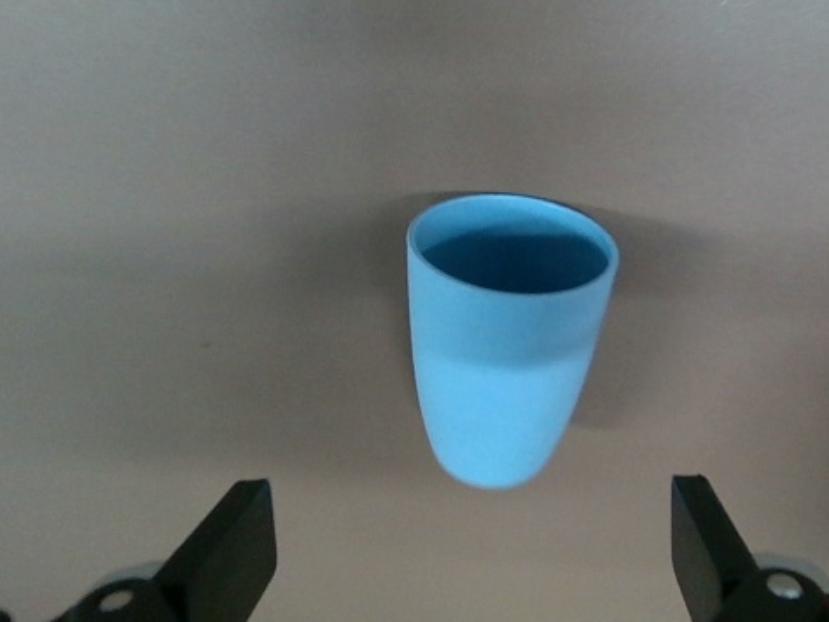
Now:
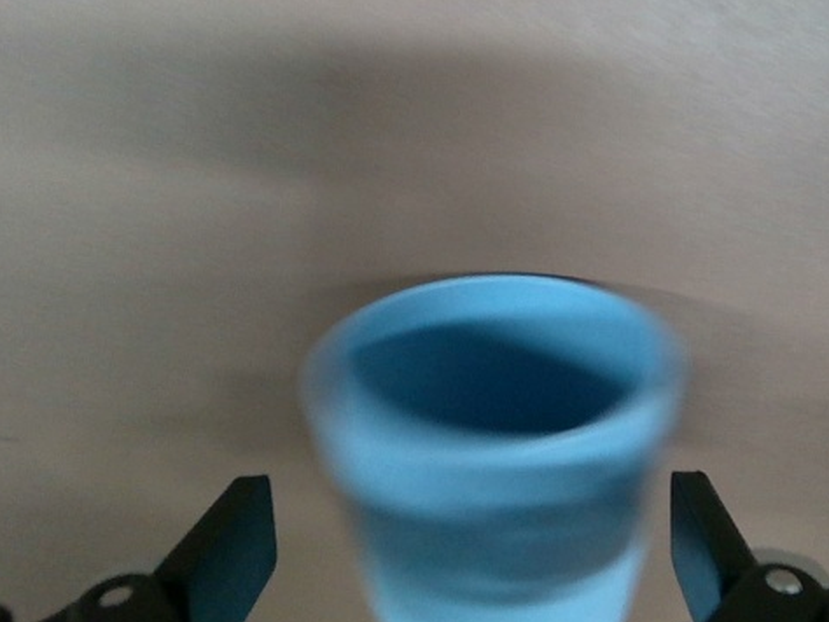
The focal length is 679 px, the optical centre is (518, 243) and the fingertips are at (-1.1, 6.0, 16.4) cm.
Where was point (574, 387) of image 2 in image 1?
[548, 280]
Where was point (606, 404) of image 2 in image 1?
[566, 287]
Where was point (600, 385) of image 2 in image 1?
[566, 279]
